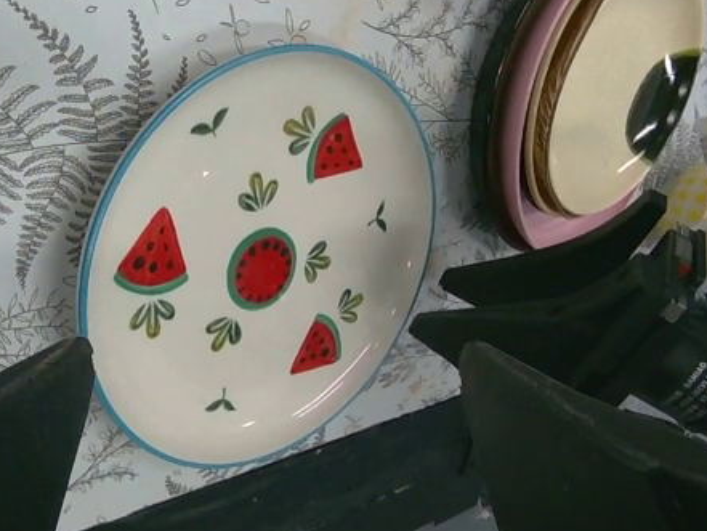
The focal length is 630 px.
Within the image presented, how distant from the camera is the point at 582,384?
11.49 inches

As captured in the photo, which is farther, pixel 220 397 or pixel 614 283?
pixel 220 397

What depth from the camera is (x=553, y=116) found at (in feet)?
1.148

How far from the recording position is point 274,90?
0.891 ft

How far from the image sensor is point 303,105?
28.6 centimetres

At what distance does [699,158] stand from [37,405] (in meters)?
0.717

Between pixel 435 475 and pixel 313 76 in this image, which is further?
pixel 435 475

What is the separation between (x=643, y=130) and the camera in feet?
1.452

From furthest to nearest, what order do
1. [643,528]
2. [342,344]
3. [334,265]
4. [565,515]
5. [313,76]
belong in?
[342,344]
[334,265]
[313,76]
[565,515]
[643,528]

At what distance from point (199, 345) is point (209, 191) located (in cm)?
7.4

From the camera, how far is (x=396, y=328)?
373 millimetres

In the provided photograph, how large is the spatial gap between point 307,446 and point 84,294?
0.199m

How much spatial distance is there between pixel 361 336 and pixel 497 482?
242 millimetres

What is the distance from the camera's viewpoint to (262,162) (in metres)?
0.281

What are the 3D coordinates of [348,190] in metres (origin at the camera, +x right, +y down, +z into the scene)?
(-0.003, -0.038, 0.325)

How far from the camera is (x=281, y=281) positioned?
31.3cm

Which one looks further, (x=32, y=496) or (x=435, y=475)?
(x=435, y=475)

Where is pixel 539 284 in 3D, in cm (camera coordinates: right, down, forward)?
(10.0, 1.1, 35.4)

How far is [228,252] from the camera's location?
0.929 feet

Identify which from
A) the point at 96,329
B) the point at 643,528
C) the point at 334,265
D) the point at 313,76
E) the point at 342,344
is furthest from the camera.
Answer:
the point at 342,344

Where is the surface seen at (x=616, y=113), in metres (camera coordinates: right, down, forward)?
(0.168, -0.098, 0.426)

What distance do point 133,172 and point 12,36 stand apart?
0.203ft

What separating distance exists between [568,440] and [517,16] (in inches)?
12.86
